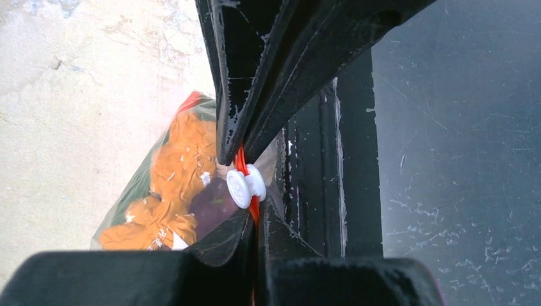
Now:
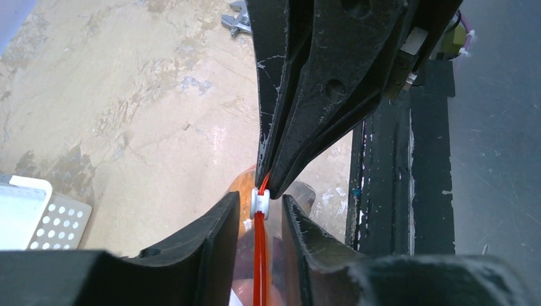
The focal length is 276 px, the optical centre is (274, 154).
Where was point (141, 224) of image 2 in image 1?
[27, 200]
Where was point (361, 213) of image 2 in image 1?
[289, 143]
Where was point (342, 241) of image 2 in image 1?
[274, 175]
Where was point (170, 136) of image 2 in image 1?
[36, 80]
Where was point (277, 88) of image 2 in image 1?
moved
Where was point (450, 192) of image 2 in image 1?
[373, 109]
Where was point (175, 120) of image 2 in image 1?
[37, 56]
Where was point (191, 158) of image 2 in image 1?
[76, 107]
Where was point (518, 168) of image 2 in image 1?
[430, 78]
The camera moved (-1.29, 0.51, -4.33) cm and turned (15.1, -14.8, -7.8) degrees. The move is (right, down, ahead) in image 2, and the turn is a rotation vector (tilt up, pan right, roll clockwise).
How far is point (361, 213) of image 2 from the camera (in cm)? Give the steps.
Match in image 1: (289, 143)
Lens distortion: small
Without the rotation = (289, 143) rotated by (-15.1, 14.8, 7.8) degrees = (361, 226)
Disparity in y = 226 − 213 = 13 px
Pixels from centre = 226 − 154 = 72 px
Depth = (focal length × move down − pixels from centre × move ahead) ÷ disparity = (276 × 0.51 − 72 × (-4.33)) ÷ 13 = (140.76 − (-311.76)) ÷ 13 = 452.52 ÷ 13 = 34.8 cm
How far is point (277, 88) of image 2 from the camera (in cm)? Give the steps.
Match in image 1: it moved, so can't triangulate
Depth ≈ 11.3 cm
